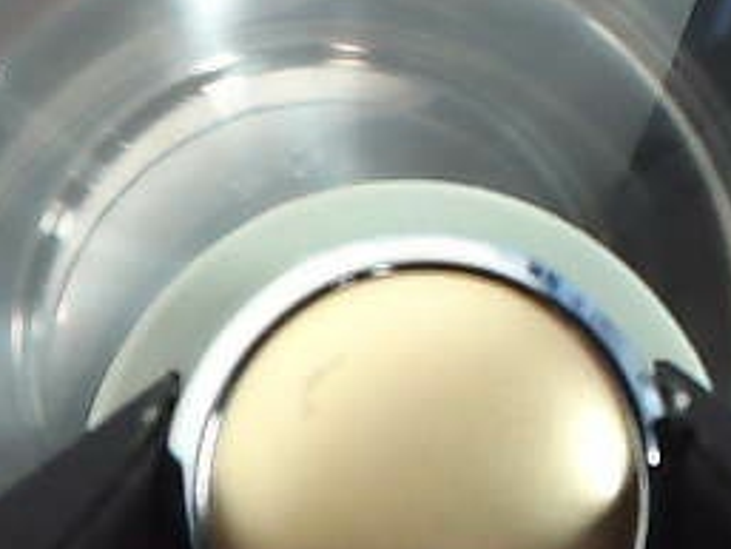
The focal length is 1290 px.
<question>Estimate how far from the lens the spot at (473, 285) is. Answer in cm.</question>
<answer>About 11.2 centimeters from the camera.</answer>
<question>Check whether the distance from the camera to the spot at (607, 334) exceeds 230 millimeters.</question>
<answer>No</answer>
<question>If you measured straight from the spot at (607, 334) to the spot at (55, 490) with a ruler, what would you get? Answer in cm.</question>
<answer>I get 4.7 centimeters.</answer>
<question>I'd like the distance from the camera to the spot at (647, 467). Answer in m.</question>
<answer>About 0.113 meters from the camera.</answer>
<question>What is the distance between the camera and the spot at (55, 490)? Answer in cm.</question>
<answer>I'd estimate 10.5 centimeters.</answer>
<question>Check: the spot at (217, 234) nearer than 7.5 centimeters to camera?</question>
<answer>No</answer>
